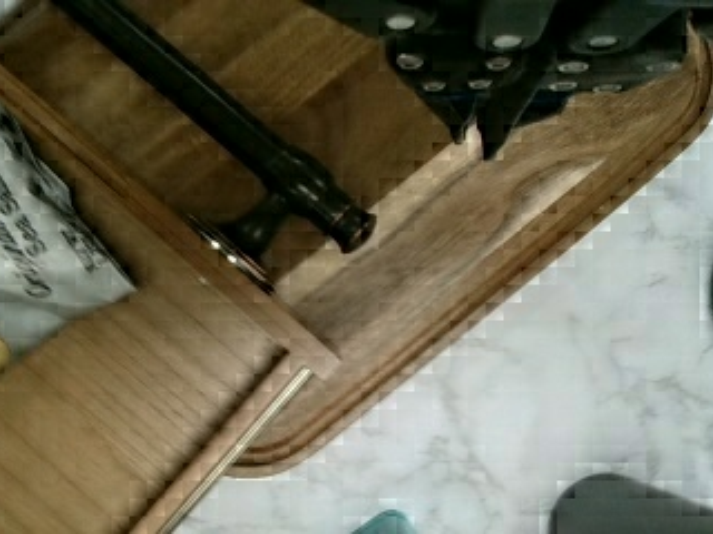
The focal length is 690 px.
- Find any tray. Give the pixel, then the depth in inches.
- x=531, y=210, 15.7 in
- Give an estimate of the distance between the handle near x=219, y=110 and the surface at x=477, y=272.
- About 6.7 in.
